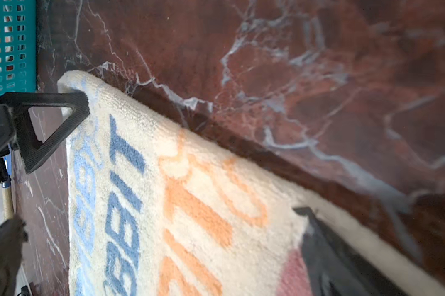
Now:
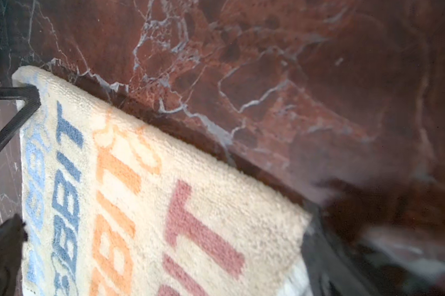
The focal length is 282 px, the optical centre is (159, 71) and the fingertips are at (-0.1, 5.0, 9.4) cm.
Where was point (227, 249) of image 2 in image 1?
out of view
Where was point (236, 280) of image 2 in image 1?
out of view
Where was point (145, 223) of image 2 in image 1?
[239, 288]
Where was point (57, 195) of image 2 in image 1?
[112, 220]
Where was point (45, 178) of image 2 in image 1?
[96, 198]
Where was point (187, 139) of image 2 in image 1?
[314, 187]
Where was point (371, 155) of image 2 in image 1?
out of view
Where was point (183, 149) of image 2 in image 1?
[301, 199]
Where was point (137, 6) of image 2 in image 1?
[231, 0]
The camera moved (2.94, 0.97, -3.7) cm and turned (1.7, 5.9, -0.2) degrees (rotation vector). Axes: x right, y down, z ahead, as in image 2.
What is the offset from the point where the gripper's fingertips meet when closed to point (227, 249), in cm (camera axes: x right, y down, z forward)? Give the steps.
In image 1: out of view, so can't triangulate
Depth ≈ 11.9 cm
Right of the camera ≈ 2.9 cm
Down from the camera ≈ 7.1 cm
From the fingertips = (right, down, depth) - fingertips = (2.9, 7.1, 11.9) - (-0.1, 5.0, 9.4) = (3.0, 2.1, 2.5) cm
Between the fingers? no
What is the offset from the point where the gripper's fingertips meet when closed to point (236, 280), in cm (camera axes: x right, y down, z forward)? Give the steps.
In image 1: out of view, so can't triangulate
Depth ≈ 11.7 cm
Right of the camera ≈ 3.2 cm
Down from the camera ≈ 8.1 cm
From the fingertips = (right, down, depth) - fingertips = (3.2, 8.1, 11.7) - (-0.1, 5.0, 9.4) = (3.3, 3.1, 2.3) cm
Between the fingers? no
